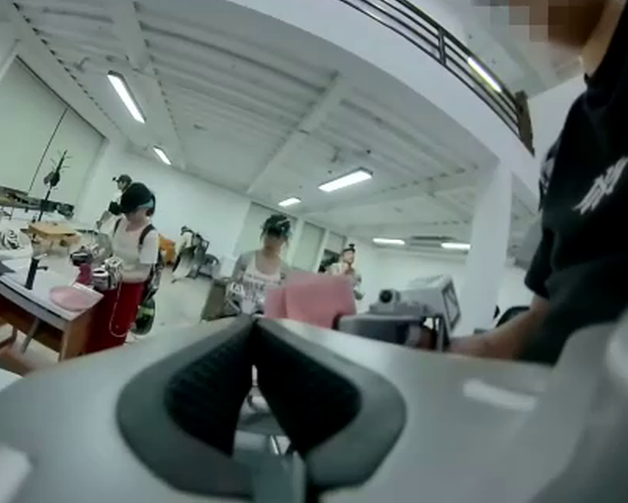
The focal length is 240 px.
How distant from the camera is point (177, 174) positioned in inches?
190.21

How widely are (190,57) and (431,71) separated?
7.329 feet

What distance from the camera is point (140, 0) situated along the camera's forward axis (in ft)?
2.384

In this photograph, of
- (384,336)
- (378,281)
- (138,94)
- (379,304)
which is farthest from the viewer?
(378,281)

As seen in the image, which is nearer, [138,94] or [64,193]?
[138,94]

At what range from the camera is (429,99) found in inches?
58.41

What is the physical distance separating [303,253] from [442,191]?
3.653m

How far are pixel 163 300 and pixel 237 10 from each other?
164.60 inches

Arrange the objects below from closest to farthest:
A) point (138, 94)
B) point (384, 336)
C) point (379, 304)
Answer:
1. point (384, 336)
2. point (379, 304)
3. point (138, 94)

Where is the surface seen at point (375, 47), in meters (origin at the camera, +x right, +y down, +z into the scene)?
(0.507, -1.334, 1.273)

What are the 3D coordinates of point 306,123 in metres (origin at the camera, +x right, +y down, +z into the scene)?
(-0.032, -1.364, 2.307)

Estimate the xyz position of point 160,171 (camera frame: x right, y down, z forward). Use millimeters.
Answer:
(-3654, -1851, 4623)

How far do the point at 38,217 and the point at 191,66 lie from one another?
4213 mm

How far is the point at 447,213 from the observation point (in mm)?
4336

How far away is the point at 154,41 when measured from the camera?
1351mm

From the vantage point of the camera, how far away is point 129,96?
1.906 meters

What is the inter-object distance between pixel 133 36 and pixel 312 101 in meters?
1.933

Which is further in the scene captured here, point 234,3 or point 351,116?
point 351,116

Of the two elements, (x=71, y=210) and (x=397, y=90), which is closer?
(x=397, y=90)

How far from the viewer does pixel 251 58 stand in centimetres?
159.3

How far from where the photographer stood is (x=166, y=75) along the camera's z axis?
1.920 metres

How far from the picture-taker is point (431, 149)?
2482 millimetres

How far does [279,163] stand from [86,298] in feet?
10.781
